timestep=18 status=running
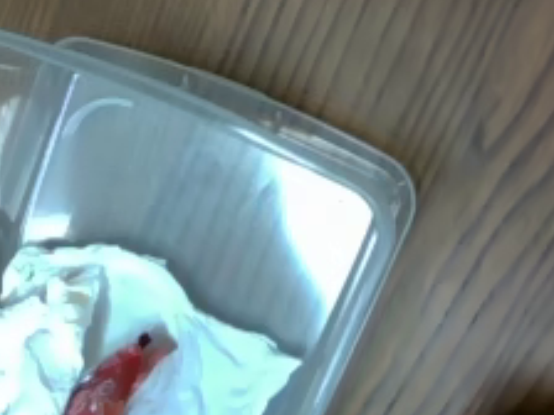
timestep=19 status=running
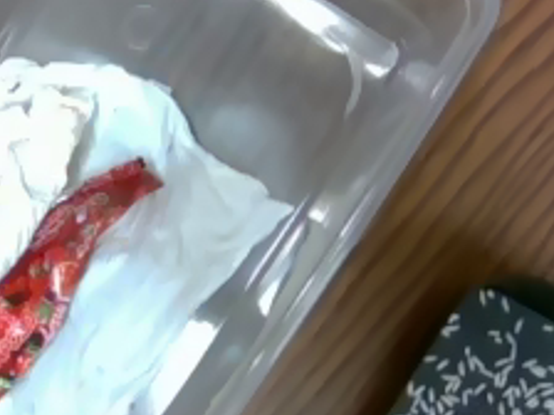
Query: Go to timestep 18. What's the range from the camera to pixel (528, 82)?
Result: 34.9 cm
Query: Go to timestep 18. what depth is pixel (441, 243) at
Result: 36.4 cm
